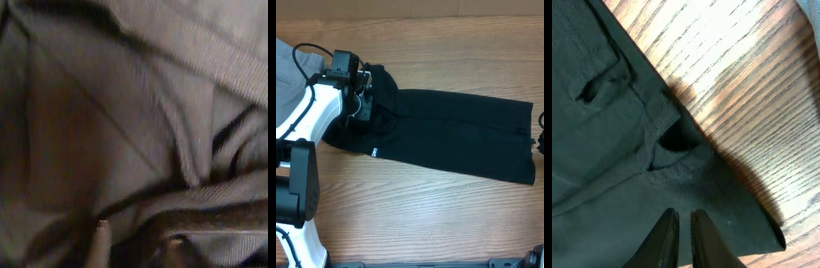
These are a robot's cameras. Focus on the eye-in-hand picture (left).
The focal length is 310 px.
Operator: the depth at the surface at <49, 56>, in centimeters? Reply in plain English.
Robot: Close to 10.7 centimetres.
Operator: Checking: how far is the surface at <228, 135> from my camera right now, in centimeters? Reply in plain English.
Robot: Approximately 11.6 centimetres.
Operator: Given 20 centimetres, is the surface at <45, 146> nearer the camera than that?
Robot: yep
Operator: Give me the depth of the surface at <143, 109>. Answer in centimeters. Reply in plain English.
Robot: Estimated at 10.8 centimetres.
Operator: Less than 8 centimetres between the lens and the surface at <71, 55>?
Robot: nope
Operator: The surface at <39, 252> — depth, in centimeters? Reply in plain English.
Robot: About 11.0 centimetres from the camera.
